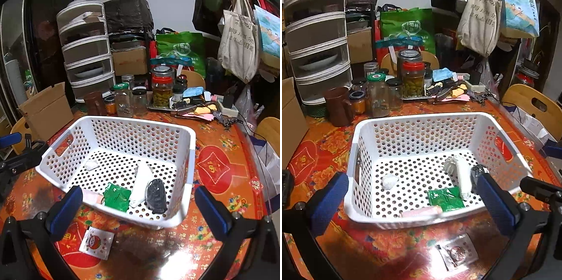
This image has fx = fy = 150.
depth check: the brown cup seen at (x=339, y=108) vs the green packet seen at (x=445, y=198), which is farther Answer: brown cup
Please tell me the depth of the surface at (x=364, y=144) as seen from the camera. [millimetres] Answer: 307
What's nearer the camera in this picture, the surface at (x=438, y=198) or the surface at (x=456, y=67)? Answer: surface at (x=438, y=198)
Tell me the distance between the small white wad seen at (x=389, y=182) and the brown cup seen at (x=339, y=108). [millimetres] Answer: 291
